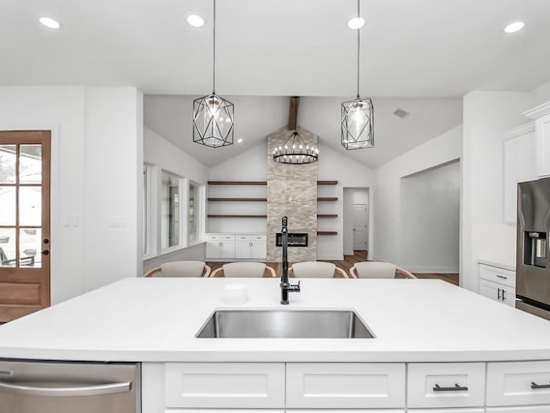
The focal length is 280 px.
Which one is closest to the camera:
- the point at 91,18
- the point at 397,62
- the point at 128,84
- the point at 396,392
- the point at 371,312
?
the point at 396,392

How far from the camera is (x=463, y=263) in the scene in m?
3.23

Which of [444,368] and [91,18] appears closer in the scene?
[444,368]

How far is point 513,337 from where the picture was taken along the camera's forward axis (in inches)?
41.3

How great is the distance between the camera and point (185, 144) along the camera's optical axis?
5494 mm

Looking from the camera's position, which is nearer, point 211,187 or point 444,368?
point 444,368

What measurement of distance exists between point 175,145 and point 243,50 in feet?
10.7

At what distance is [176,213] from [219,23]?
421cm

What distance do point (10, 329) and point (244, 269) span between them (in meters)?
1.58

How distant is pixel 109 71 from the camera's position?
9.30ft

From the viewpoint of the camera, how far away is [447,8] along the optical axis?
195 cm

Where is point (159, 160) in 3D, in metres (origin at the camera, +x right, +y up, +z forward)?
(-1.88, 0.75, 4.65)

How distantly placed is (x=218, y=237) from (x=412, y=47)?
619 centimetres

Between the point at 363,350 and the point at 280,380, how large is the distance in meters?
0.30

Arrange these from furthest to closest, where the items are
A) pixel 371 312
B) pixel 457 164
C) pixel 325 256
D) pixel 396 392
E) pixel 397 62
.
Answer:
pixel 325 256, pixel 457 164, pixel 397 62, pixel 371 312, pixel 396 392

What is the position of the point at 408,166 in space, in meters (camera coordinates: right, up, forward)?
(2.89, 0.86, 6.06)

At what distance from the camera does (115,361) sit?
3.29ft

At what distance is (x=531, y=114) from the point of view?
2293mm

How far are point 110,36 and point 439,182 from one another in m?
6.55

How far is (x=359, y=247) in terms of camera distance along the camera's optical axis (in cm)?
1046

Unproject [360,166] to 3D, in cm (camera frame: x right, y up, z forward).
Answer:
(251, 117, 827)

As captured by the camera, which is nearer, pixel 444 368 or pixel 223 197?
pixel 444 368

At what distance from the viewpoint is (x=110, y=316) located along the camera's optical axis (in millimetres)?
1307
